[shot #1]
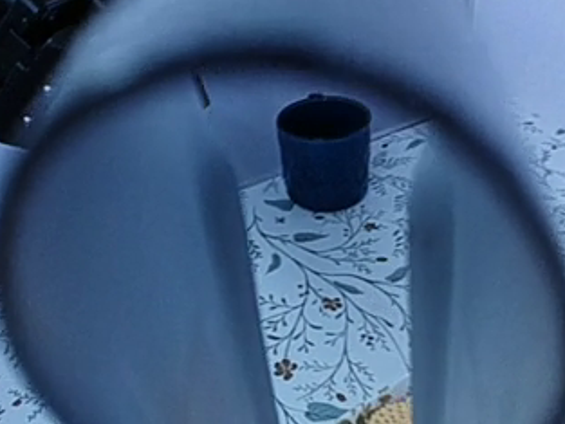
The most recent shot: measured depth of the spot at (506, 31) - 71 cm
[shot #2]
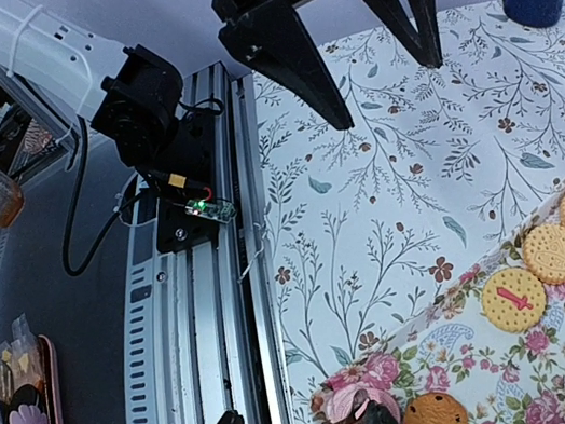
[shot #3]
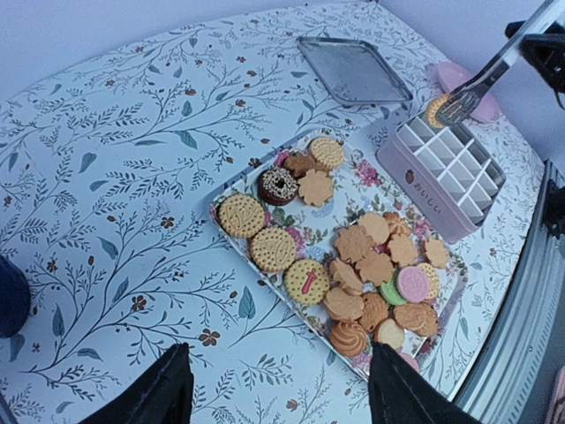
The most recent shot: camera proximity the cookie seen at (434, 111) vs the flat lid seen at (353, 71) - the cookie
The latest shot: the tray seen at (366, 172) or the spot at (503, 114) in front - the tray seen at (366, 172)
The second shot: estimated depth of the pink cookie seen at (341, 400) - 23 cm
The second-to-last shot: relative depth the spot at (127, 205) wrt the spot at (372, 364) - 19 cm
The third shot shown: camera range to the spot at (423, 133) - 42 cm
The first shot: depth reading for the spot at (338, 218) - 59 cm
